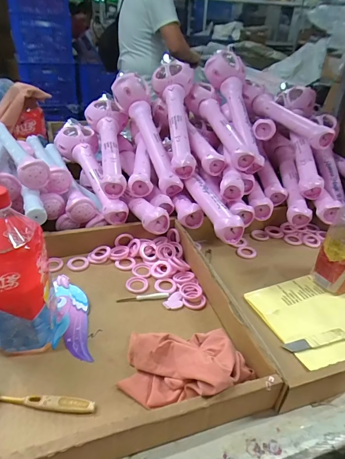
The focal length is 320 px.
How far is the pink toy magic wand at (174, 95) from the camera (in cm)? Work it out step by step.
Edge pixels: (176, 59), (179, 177)
Actual size ≈ 26.3 cm
Size in pixels = √((179 − 176)² + (177 − 59)²) = 118 px
Depth = focal length × actual size / size in pixels = 320 × 26.3 / 118 = 71.3 cm
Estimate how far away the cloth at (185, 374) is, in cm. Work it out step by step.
Edge pixels: (116, 384), (255, 375)
Actual size ≈ 16.9 cm
Size in pixels = √((255 − 116)² + (384 − 375)²) = 139 px
Depth = focal length × actual size / size in pixels = 320 × 16.9 / 139 = 38.9 cm
